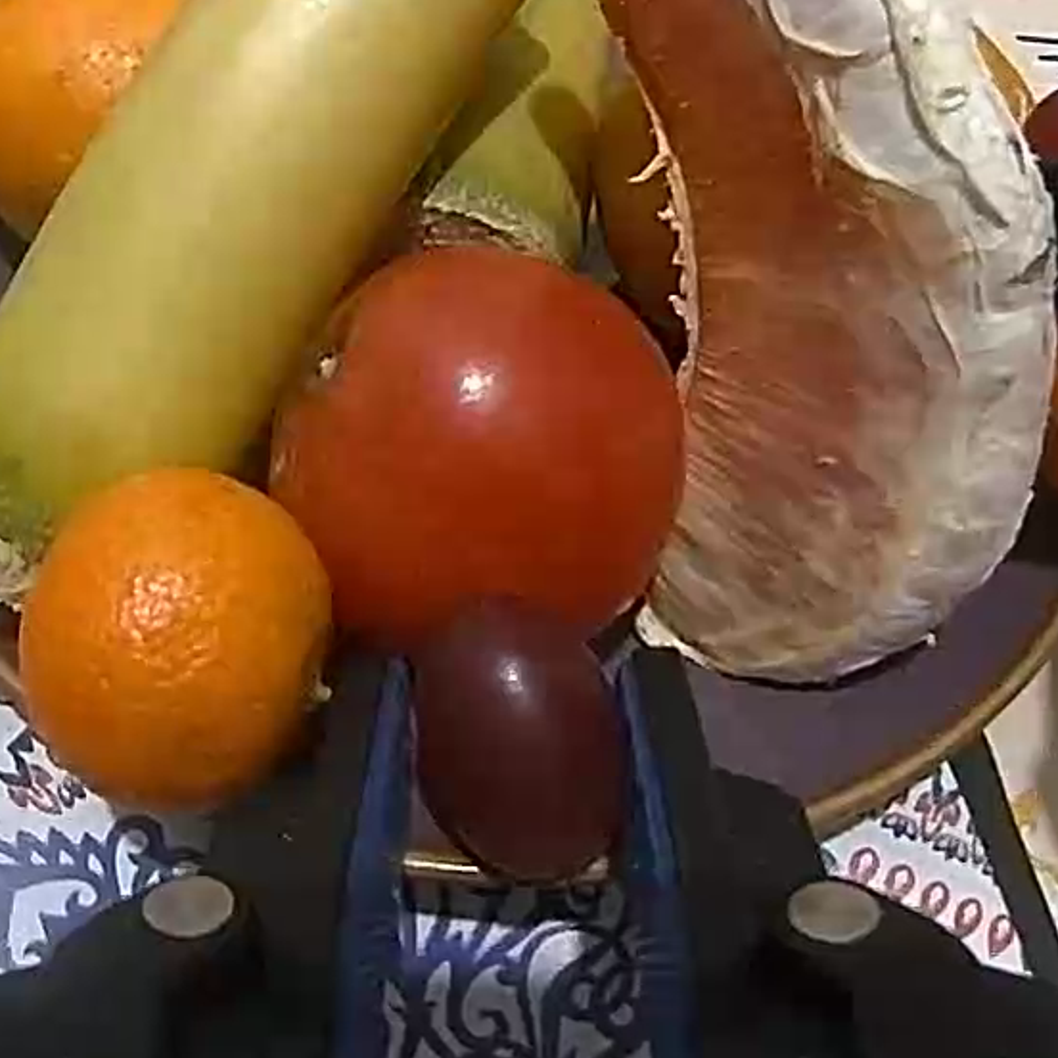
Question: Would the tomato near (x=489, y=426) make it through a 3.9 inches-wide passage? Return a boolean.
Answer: True

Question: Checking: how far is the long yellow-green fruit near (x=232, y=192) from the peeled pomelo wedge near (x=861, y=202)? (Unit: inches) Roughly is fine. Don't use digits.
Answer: Three inches

